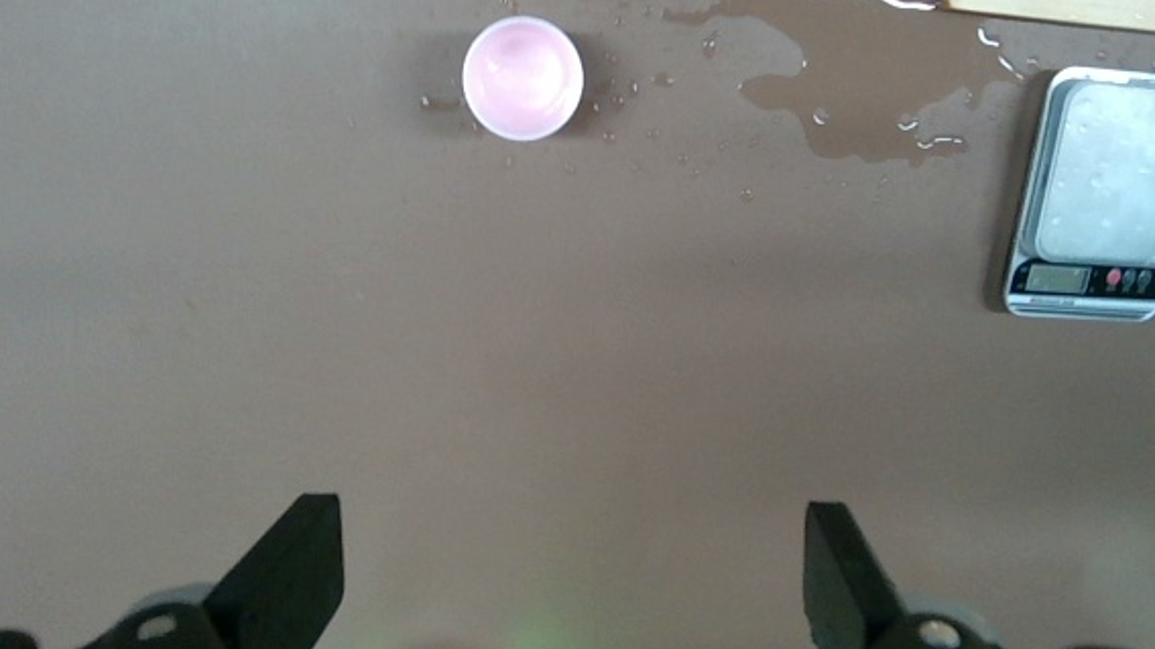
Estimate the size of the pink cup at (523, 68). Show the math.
Actual span ≈ 7.7 cm
Opposite edges: (523, 17), (523, 139)
Apparent span = 139 - 17 = 122 px
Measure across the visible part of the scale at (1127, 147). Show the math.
Actual span ≈ 20.2 cm
Opposite edges: (1089, 318), (1145, 74)
Apparent span = √((1145 - 1089)² + (318 - 74)²) = 250 px
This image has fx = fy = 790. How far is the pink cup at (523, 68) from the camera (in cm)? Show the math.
Depth = focal length · actual span / apparent span = 790 · 7.7 / 122 = 49.9 cm
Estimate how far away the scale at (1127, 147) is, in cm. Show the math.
Depth = focal length · actual span / apparent span = 790 · 20.2 / 250 = 63.8 cm
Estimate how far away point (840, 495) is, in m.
0.706
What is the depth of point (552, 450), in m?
0.665
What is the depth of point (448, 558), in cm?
68.1
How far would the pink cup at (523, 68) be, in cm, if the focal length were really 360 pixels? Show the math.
Depth = focal length · actual span / apparent span = 360 · 7.7 / 122 = 22.7 cm
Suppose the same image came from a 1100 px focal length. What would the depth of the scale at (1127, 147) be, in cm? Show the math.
Depth = focal length · actual span / apparent span = 1100 · 20.2 / 250 = 88.9 cm
